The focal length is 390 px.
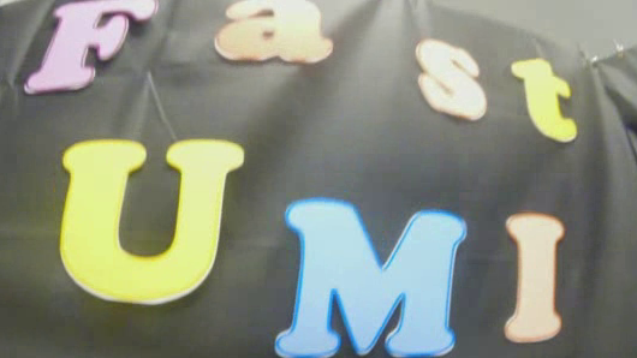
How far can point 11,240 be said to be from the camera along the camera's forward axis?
58.4cm

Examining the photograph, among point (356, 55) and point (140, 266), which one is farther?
point (356, 55)

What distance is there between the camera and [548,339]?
2.373 feet

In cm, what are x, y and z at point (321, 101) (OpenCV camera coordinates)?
(1.1, -19.2, 82.1)

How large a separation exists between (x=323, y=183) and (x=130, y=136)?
0.41 meters

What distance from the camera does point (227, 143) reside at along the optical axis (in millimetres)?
749

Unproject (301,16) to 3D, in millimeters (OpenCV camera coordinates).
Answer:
(-23, -483, 916)

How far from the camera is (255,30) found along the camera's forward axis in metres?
0.88

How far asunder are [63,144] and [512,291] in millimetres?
1039

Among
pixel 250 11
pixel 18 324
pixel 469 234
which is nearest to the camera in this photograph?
pixel 18 324

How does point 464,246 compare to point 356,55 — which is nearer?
point 464,246

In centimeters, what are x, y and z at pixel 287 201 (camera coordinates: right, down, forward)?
(-5.8, 4.8, 73.2)

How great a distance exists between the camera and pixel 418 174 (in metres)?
0.80

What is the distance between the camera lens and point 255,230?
69.8 cm

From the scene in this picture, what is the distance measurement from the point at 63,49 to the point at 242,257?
2.538ft

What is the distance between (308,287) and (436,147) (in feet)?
1.47

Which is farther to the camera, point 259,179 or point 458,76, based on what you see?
point 458,76

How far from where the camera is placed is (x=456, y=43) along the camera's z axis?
0.97 m

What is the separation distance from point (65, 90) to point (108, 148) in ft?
0.82

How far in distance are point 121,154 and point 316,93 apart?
0.43 metres

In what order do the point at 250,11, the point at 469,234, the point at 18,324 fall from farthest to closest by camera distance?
the point at 250,11, the point at 469,234, the point at 18,324

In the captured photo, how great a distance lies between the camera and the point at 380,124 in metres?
0.82

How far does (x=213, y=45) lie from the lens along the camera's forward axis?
0.85 metres
